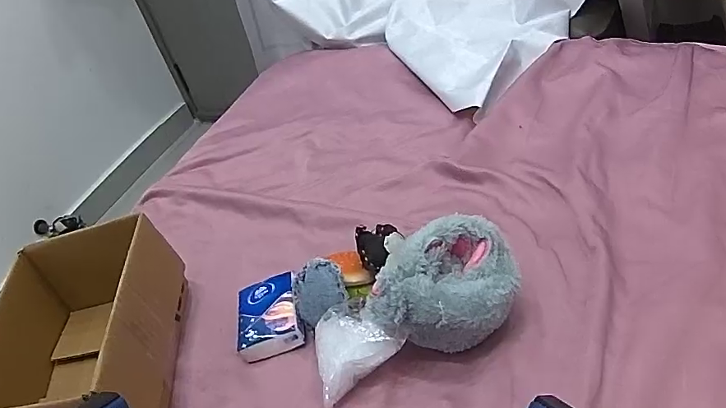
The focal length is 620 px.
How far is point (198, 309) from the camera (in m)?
0.532
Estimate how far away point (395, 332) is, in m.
0.384
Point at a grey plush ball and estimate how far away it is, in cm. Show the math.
Pixel: (460, 304)
Edges: (419, 346), (480, 216)
Size in the image = sqrt((480 - 419)^2 + (346 - 216)^2) = 144 px
True size ≈ 9.0 cm
Depth = focal length * true size / size in the image = 620 * 9.0 / 144 = 38.8 cm
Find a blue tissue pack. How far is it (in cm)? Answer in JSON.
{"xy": [268, 315], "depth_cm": 46.7}
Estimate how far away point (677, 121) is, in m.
0.483
